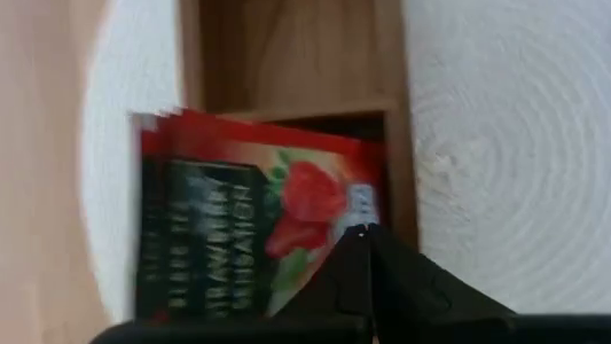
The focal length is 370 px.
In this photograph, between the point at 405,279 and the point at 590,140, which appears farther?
the point at 590,140

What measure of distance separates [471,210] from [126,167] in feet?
0.551

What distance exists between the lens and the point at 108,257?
202 mm

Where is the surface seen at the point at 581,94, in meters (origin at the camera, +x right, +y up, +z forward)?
(0.108, 0.030, 0.137)

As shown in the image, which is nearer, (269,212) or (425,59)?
(269,212)

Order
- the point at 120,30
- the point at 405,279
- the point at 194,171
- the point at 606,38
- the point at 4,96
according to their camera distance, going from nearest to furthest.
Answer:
the point at 405,279 → the point at 194,171 → the point at 606,38 → the point at 120,30 → the point at 4,96

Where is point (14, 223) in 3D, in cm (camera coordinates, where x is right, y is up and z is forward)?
(-16.6, -2.9, 22.0)

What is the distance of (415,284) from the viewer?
6.7 cm

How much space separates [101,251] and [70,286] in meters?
0.030

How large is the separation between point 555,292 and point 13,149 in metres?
0.283

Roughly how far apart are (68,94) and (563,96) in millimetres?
240

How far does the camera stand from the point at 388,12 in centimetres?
15.3

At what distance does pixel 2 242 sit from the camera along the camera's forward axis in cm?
22.3

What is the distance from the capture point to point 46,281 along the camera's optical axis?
0.706 feet

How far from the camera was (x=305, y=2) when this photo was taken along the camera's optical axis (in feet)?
0.542

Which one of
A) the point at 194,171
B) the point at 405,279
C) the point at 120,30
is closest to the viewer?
the point at 405,279

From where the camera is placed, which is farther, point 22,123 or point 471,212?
point 22,123

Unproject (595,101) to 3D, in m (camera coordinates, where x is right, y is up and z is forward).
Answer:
(0.113, 0.027, 0.136)

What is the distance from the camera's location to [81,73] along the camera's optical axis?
0.205 meters

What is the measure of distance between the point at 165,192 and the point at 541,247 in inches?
5.54

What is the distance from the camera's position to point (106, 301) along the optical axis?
0.204 m

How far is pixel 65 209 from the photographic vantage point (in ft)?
0.689

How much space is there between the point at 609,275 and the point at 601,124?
0.194 feet
